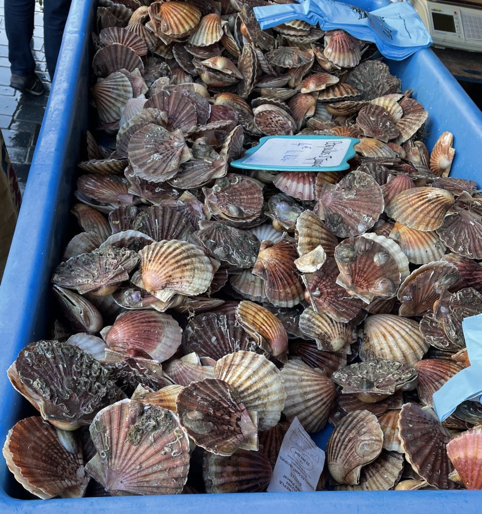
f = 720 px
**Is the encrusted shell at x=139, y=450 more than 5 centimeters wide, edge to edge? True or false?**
true

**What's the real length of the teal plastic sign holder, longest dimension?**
18.7 centimeters

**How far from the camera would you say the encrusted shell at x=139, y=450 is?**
75.5 centimeters

